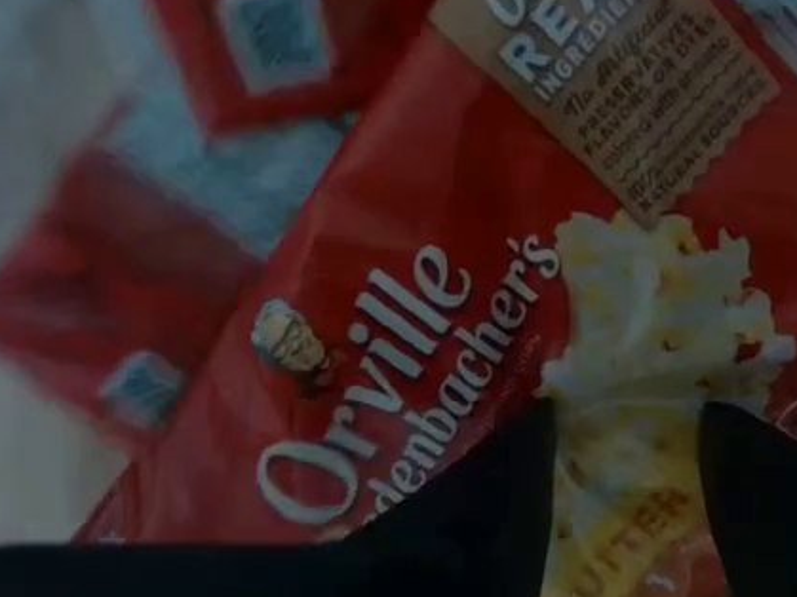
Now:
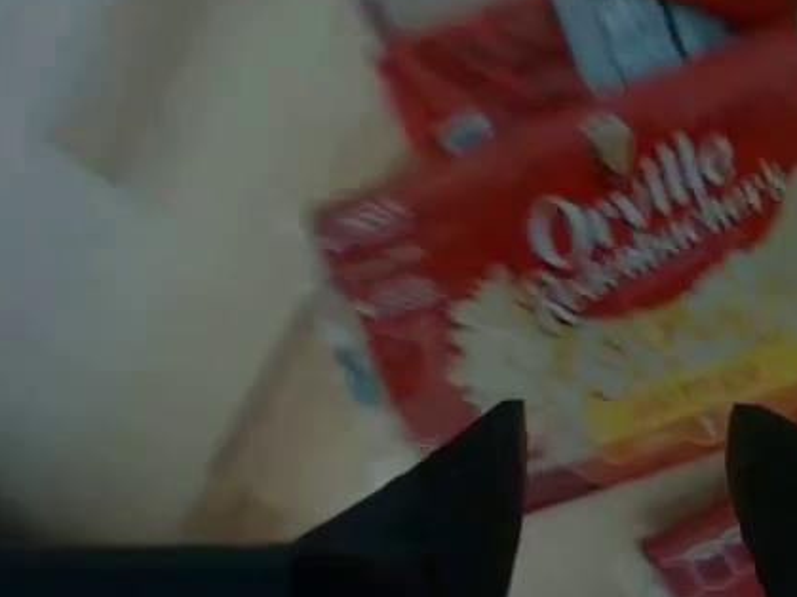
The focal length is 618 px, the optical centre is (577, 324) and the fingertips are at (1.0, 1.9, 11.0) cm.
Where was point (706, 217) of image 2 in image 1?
[476, 348]
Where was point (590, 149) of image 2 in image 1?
[271, 360]
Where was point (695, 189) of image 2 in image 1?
[435, 325]
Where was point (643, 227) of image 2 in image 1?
[404, 405]
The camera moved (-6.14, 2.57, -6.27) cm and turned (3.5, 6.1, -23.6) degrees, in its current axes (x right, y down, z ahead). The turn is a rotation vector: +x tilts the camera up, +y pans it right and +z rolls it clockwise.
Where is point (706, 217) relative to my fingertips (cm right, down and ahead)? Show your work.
Same point in image 1: (476, 348)
Lens distortion: small
With the camera's turn undone = (476, 348) rotated by (-3.5, -6.1, 23.6) degrees = (400, 329)
Shift in x = 400 - 706 = -306 px
Pixels from centre = 400 - 577 = -177 px
Depth = (focal length · move right - pixels from centre · move ahead) / shift = (618 · (-6.14) - (-177) · (-6.27)) / (-306) = (-3794.52 - 1109.79) / (-306) = -4904.31 / (-306) = 16.0 cm
Right of the camera = (x - centre x) · depth / focal length = (706 - 577) · 16.0 / 618 = 3.3 cm
Down from the camera = (y - centre y) · depth / focal length = (217 - 324) · 16.0 / 618 = -2.8 cm
Offset = (right, down, depth) - fingertips = (3.3, -2.8, 16.0) - (1.0, 1.9, 11.0) = (2.3, -4.7, 5.0) cm
Between the fingers? no
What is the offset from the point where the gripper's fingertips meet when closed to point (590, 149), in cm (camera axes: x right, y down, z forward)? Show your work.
Same point in image 1: (271, 360)
Lens distortion: small
With the camera's turn undone = (271, 360) rotated by (-3.5, -6.1, 23.6) degrees = (190, 253)
Shift in x = 190 - 590 = -400 px
Pixels from centre = 190 - 577 = -387 px
Depth = (focal length · move right - pixels from centre · move ahead) / shift = (618 · (-6.14) - (-387) · (-6.27)) / (-400) = (-3794.52 - 2426.49) / (-400) = -6221.01 / (-400) = 15.6 cm
Right of the camera = (x - centre x) · depth / focal length = (590 - 577) · 15.6 / 618 = 0.3 cm
Down from the camera = (y - centre y) · depth / focal length = (149 - 324) · 15.6 / 618 = -4.4 cm
Offset = (right, down, depth) - fingertips = (0.3, -4.4, 15.6) - (1.0, 1.9, 11.0) = (-0.7, -6.3, 4.6) cm
Between the fingers? no
